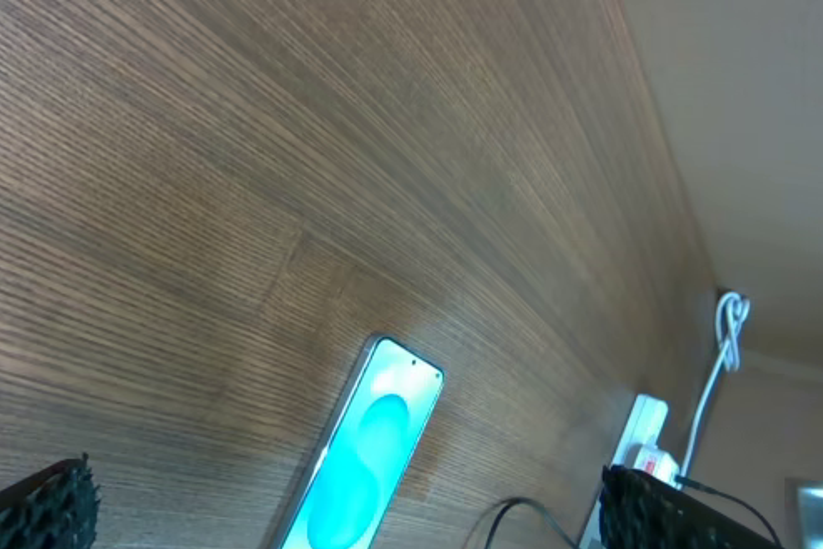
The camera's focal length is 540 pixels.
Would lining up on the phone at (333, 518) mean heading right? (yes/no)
no
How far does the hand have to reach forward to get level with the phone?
0.137 meters
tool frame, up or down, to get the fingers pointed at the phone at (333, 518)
down
